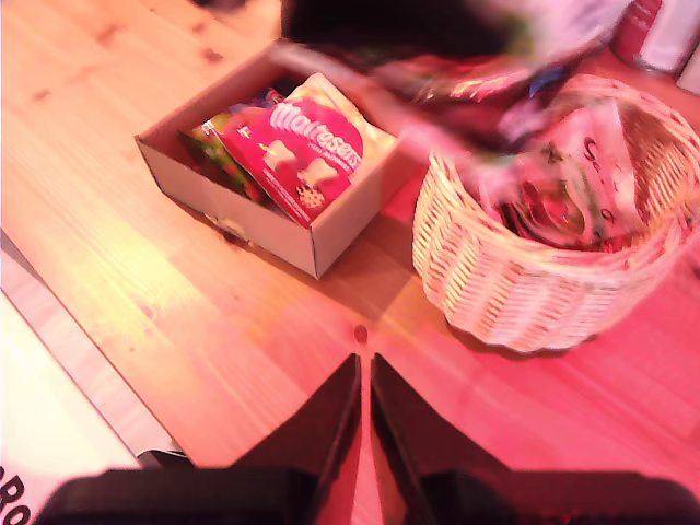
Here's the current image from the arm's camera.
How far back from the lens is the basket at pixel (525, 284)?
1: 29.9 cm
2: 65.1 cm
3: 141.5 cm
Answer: 1
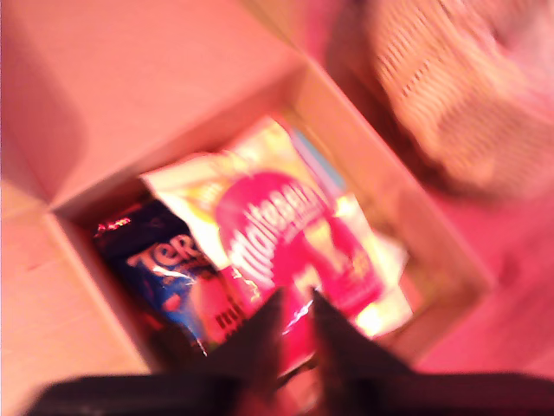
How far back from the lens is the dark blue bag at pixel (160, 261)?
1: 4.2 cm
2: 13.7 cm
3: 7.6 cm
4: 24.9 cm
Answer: 4
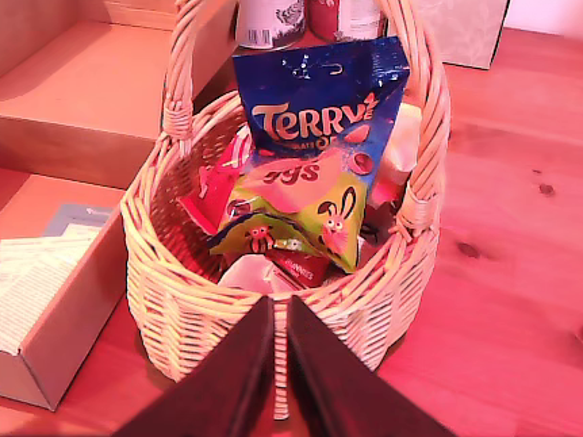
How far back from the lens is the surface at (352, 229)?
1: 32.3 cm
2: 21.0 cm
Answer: 1
